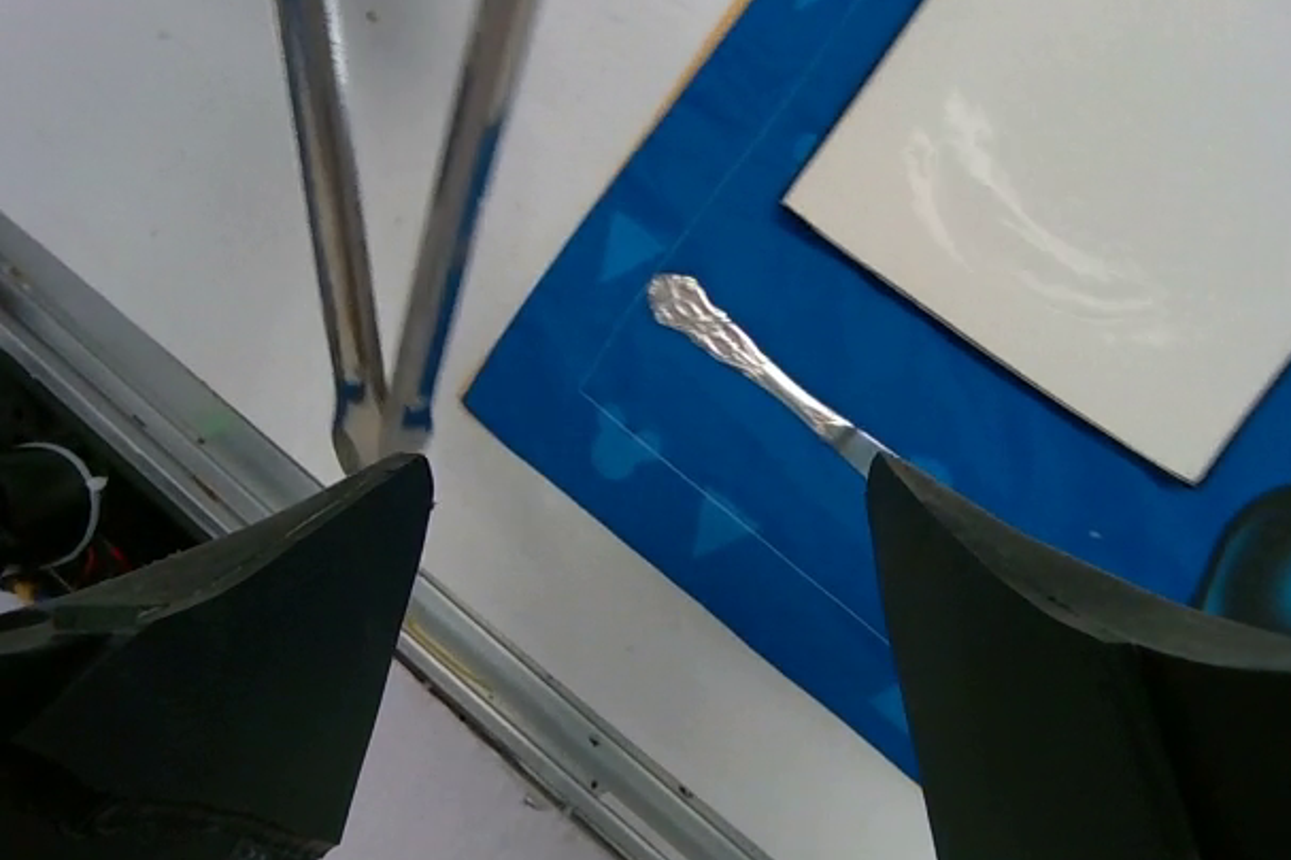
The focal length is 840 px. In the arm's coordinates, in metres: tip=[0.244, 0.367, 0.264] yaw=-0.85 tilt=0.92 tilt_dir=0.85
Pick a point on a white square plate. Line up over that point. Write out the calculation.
White square plate: pixel (1098, 158)
Where the gripper would land: (753, 435)
Gap right in the image ≈ 0.149 m
Gap up in the image ≈ 0.121 m
Image right, in the arm's axes = (cos(yaw), sin(yaw)) = (cos(-0.85), sin(-0.85)) = (0.660, -0.751)
Image up, in the arm's axes = (-sin(yaw), cos(yaw)) = (0.751, 0.660)
Move = gap right * image right + gap up * image up = 0.149 * (0.660, -0.751) + 0.121 * (0.751, 0.660) = (0.189, -0.032) m
Goal = tip + move = (0.244, 0.367) + (0.189, -0.032) = (0.433, 0.335) m
Distance to move = sqrt(0.189^2 + (-0.032)^2) = 0.192 m
Lined up to begin with (within 0.02 m)? 0.192 >= 0.02, so no
